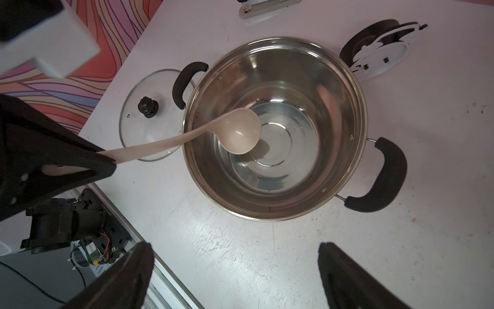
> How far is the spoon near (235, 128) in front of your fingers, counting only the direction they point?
approximately 23.3 centimeters
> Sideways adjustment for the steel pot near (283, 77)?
right 8.1 centimeters
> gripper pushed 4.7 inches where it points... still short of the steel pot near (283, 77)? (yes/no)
yes
